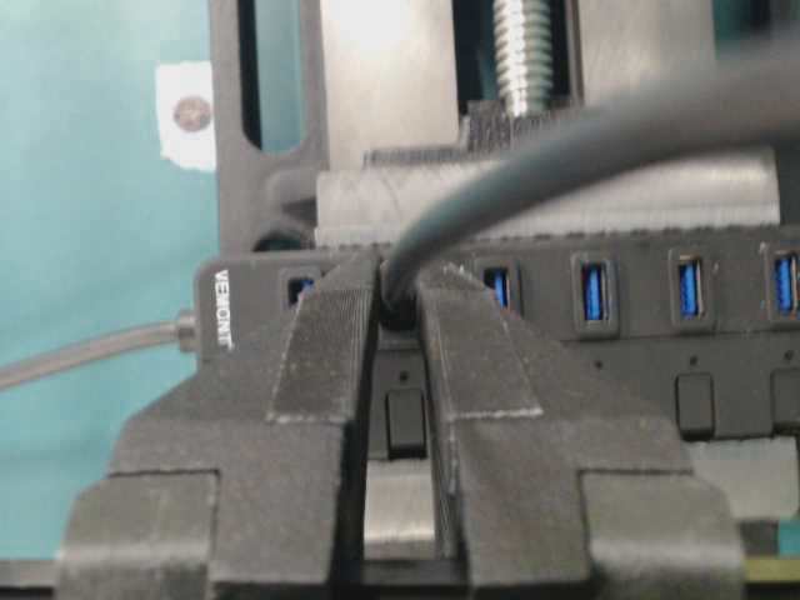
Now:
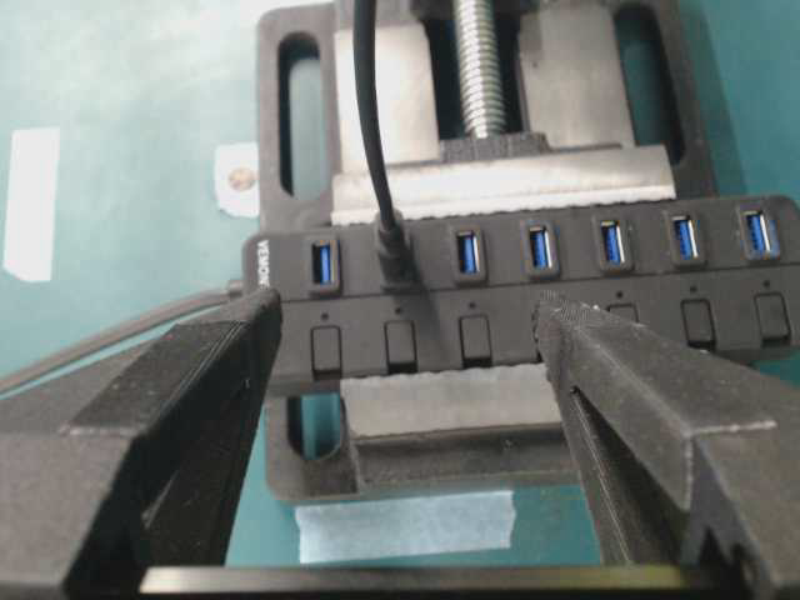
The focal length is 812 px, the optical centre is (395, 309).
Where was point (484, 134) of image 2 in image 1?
[523, 104]
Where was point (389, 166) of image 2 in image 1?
[394, 160]
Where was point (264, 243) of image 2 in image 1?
[223, 273]
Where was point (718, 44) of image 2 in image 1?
out of view
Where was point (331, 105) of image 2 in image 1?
[311, 20]
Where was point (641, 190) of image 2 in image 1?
[735, 211]
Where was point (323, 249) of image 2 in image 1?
[303, 285]
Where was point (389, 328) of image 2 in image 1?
[390, 400]
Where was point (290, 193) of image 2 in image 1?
[257, 145]
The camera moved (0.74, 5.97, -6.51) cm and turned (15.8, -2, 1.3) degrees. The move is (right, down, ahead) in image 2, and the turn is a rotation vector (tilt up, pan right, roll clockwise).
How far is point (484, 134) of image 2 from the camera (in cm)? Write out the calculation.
Same point in image 1: (523, 104)
Lens distortion: small
Corrected for the turn = (523, 104) rotated by (-15.8, 2, -1.3) degrees = (546, 329)
Parallax in y = 329 − 134 = 195 px
Pixels from centre = 329 − 309 = 20 px
Depth = (focal length × move down − pixels from centre × move ahead) / parallax = (812 × 5.97 − 20 × (-6.51)) / 195 = (4847.64 − (-130.2)) / 195 = 4977.84 / 195 = 25.5 cm
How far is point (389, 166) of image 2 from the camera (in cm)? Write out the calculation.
Same point in image 1: (394, 160)
Lens distortion: small
Corrected for the turn = (394, 160) rotated by (-15.8, 2, -1.3) degrees = (422, 386)
Parallax in y = 386 − 166 = 220 px
Pixels from centre = 386 − 309 = 77 px
Depth = (focal length × move down − pixels from centre × move ahead) / parallax = (812 × 5.97 − 77 × (-6.51)) / 220 = (4847.64 − (-501.27)) / 220 = 5348.91 / 220 = 24.3 cm
